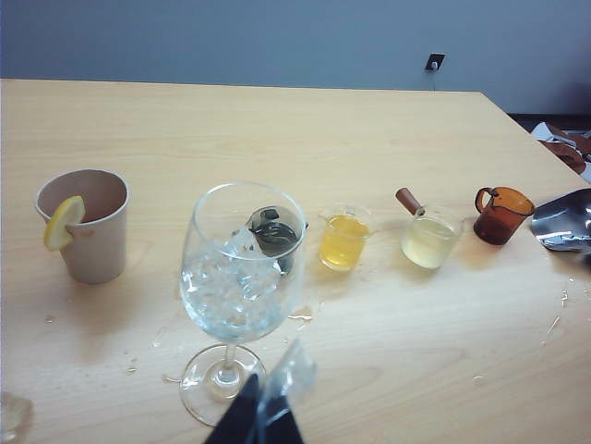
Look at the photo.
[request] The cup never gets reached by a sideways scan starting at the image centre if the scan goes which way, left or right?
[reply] left
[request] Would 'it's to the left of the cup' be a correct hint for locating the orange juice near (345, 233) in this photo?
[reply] yes
